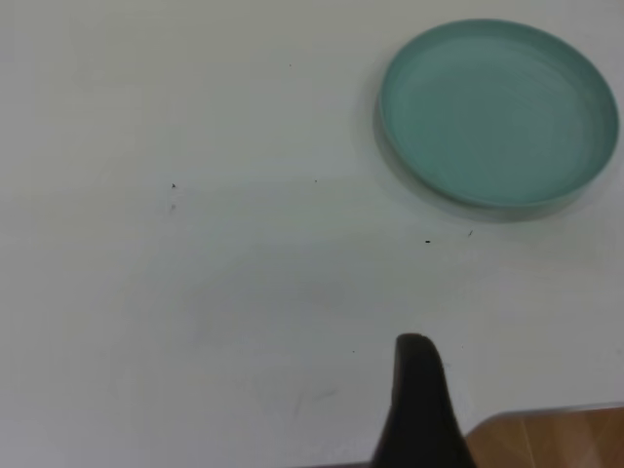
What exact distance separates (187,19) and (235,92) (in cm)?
10.0

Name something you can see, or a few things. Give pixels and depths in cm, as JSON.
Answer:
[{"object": "wooden floor", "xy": [556, 439], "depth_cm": 41.1}]

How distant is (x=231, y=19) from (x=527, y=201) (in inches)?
12.69

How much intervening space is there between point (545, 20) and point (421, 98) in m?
0.154

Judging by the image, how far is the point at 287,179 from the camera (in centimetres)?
49.7

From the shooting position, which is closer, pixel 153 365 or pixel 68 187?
pixel 153 365

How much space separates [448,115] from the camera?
523 mm

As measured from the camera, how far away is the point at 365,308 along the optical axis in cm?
44.6

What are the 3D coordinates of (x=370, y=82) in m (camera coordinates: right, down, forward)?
(0.046, -0.144, 0.541)

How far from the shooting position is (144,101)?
533 millimetres

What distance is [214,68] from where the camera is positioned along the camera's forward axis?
1.801 feet

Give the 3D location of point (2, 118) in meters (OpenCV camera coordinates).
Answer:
(-0.275, -0.107, 0.525)

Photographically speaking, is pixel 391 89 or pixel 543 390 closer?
pixel 543 390

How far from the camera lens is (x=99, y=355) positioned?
431 mm

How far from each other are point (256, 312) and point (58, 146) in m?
0.230

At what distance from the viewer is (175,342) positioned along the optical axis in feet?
1.427

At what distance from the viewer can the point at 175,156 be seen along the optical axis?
508mm
